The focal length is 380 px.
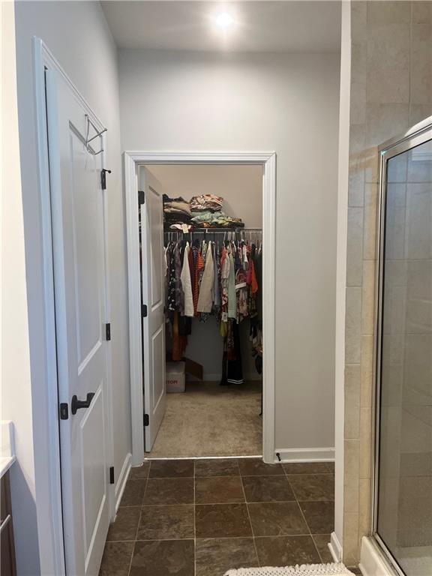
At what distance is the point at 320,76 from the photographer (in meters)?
2.47

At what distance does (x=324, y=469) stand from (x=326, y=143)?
7.23ft

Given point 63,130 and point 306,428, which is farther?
point 306,428

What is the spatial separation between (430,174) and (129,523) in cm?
223

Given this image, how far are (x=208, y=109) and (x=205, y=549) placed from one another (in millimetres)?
2534

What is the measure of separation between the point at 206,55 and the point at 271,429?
253 cm

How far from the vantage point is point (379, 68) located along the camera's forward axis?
63.1 inches

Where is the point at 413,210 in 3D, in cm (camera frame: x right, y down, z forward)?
(82, -32, 155)

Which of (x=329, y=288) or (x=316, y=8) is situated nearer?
(x=316, y=8)

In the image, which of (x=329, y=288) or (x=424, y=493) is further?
(x=329, y=288)

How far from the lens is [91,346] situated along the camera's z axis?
1.61m

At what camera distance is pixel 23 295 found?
41.0 inches

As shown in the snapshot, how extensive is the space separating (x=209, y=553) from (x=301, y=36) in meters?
2.89

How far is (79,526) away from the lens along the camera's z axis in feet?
4.50

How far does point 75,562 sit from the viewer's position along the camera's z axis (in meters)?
1.29

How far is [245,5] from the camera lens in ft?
6.39

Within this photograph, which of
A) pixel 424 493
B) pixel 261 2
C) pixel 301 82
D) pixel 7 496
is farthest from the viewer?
pixel 301 82

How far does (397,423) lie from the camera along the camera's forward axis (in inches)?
64.3

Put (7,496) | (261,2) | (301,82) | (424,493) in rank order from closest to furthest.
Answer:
(7,496), (424,493), (261,2), (301,82)

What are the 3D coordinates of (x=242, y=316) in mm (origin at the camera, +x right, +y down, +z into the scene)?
(270, 292, 3799)

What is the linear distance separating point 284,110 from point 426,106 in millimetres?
1032

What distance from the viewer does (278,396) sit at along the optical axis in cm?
262

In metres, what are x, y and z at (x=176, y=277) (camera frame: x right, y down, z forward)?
(-0.39, -0.11, 3.73)
